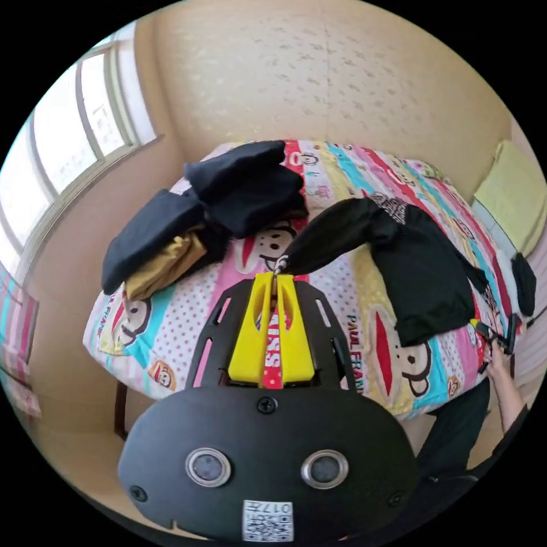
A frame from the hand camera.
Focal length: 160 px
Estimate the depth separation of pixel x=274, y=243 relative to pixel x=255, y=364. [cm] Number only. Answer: 37
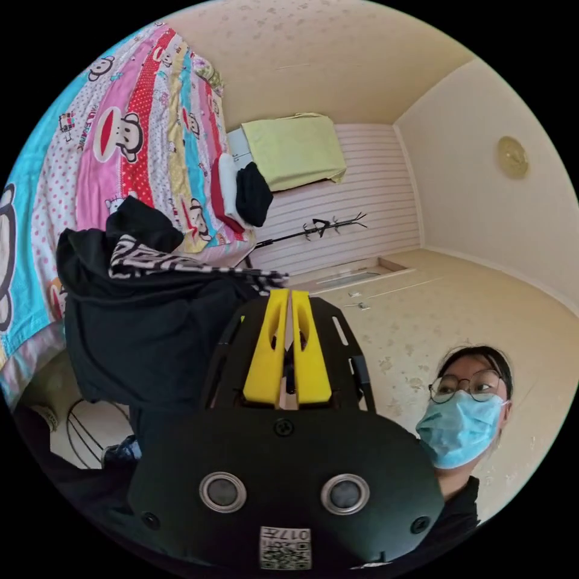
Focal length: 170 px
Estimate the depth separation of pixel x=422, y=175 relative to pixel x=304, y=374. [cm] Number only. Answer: 148
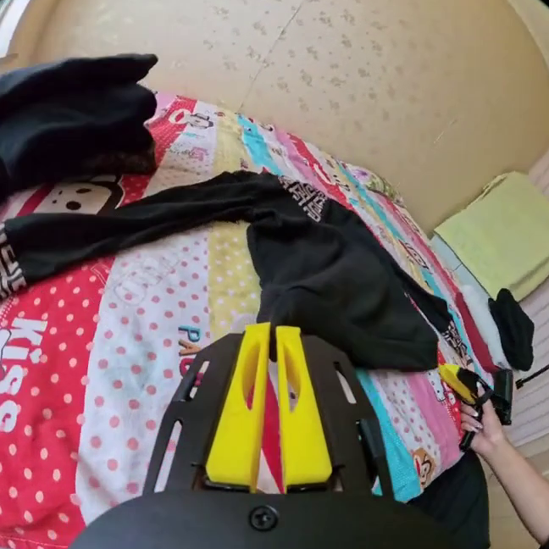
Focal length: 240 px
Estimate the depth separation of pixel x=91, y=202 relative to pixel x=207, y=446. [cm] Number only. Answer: 23
